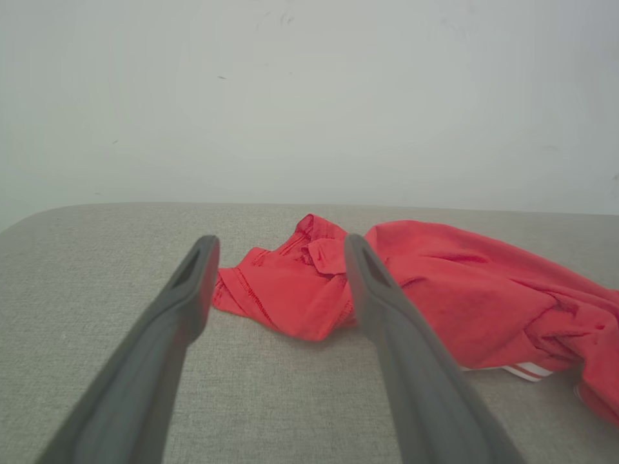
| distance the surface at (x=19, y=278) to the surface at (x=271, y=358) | 28.0 centimetres |
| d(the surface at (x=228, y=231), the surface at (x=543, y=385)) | 34.2 centimetres |
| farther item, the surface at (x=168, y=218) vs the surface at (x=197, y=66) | the surface at (x=197, y=66) |
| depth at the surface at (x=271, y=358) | 24.2 centimetres |
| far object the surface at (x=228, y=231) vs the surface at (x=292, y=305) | the surface at (x=228, y=231) |
